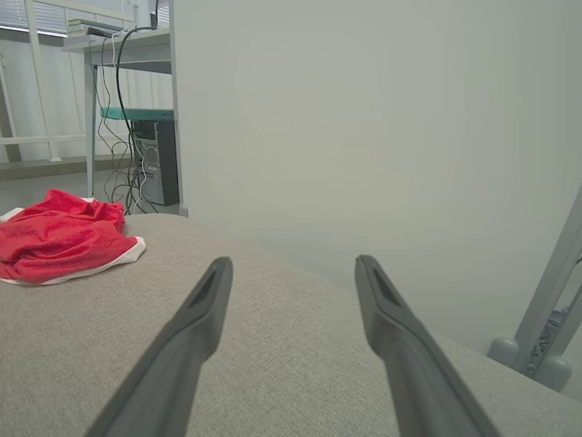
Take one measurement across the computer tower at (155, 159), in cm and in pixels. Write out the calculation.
Real size ≈ 40.7 cm
Edges: (152, 120), (159, 204)
Size in the image = √((159 − 152)² + (204 − 120)²) = 84 px
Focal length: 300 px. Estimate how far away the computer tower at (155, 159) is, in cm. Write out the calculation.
Distance from the camera = focal length × real size / size in the image = 300 × 40.7 / 84 = 145.4 cm
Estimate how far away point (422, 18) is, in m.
0.458
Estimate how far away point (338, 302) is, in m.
0.331
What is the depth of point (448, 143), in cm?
47.6
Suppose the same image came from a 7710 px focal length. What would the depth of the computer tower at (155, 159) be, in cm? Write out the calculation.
Distance from the camera = focal length × real size / size in the image = 7710 × 40.7 / 84 = 3735.7 cm
